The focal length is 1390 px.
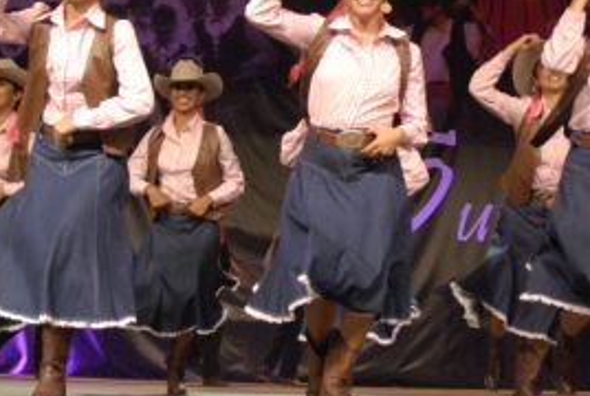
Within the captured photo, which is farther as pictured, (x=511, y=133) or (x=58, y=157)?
(x=511, y=133)

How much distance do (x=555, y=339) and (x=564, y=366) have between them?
7.95 ft

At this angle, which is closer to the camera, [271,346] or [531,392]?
[531,392]

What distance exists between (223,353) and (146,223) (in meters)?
1.19

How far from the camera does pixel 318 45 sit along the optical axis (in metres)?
5.66

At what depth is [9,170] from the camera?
320 inches

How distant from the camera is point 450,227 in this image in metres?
10.9

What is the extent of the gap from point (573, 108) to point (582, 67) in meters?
0.22

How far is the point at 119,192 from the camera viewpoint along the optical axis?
5.72 m

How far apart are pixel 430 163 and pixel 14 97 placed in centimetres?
373

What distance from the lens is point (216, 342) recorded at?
9886mm

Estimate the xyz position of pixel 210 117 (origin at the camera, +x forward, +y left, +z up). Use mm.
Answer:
(11077, 671, 639)

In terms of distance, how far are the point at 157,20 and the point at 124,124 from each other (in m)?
5.72

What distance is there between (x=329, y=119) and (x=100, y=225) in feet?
3.30

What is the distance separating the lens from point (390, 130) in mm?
5500

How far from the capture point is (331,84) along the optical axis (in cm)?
559

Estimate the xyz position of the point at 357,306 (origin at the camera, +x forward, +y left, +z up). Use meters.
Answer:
(5.47, -0.25, -0.43)

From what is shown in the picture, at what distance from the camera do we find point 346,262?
17.8 ft

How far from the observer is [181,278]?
296 inches

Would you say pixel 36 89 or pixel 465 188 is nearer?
pixel 36 89

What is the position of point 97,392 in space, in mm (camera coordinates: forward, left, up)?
(7731, 1081, -1072)
